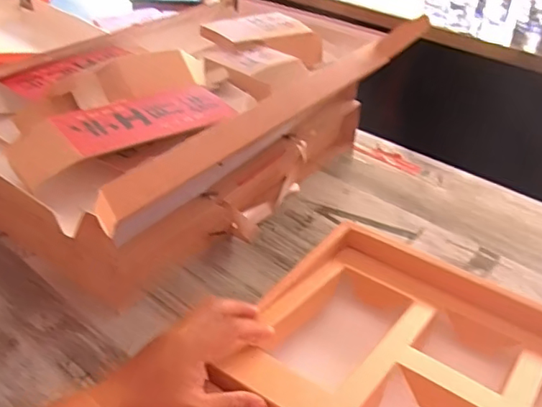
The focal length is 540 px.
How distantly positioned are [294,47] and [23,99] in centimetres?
36.0

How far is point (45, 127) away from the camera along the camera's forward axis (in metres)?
0.513

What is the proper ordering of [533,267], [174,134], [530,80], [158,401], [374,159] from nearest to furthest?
[158,401], [174,134], [533,267], [374,159], [530,80]

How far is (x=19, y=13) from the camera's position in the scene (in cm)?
120.8

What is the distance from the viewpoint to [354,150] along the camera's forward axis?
891mm

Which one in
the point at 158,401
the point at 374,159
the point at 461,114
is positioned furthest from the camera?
the point at 461,114

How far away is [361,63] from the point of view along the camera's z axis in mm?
705

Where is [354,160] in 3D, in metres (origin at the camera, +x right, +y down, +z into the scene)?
(0.135, -0.068, 0.869)

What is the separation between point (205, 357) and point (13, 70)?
1.493 feet

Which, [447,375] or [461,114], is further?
[461,114]

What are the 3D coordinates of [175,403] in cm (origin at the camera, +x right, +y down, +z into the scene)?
(-7.2, 14.9, 39.6)

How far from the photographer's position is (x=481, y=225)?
2.427 ft

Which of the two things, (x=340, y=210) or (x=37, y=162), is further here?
(x=340, y=210)

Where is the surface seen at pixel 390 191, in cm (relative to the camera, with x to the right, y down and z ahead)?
(17.8, -1.7, 80.4)

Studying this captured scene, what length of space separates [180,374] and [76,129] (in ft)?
0.822

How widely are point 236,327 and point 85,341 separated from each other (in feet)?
0.681

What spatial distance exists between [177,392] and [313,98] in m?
0.362

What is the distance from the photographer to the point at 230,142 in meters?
0.545

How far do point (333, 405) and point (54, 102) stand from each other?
0.459 m

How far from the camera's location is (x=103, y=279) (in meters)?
0.560

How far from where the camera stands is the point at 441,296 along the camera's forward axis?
588 millimetres

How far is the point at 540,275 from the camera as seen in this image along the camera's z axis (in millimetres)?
659

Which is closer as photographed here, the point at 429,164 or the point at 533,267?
the point at 533,267
